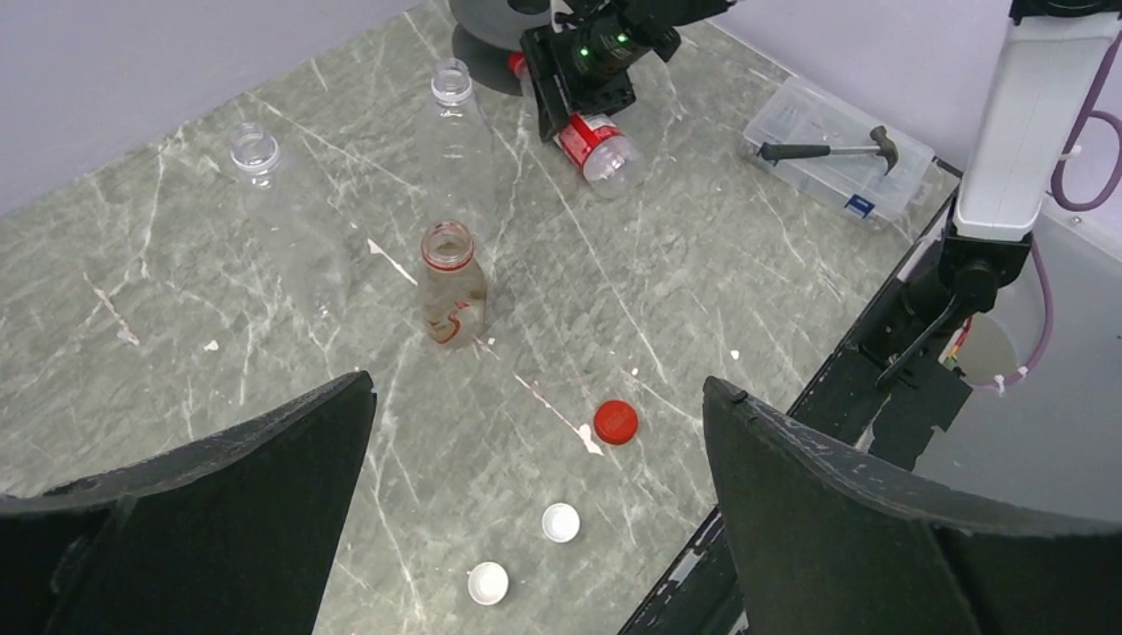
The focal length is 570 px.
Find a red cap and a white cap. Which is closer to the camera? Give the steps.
Red cap: at (617, 420), depth ≈ 52.3 cm
White cap: at (559, 519), depth ≈ 47.4 cm
Compare the depths: 47.4 < 52.3
Answer: white cap
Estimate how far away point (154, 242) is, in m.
0.57
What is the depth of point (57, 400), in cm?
49.1
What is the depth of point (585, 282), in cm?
60.1
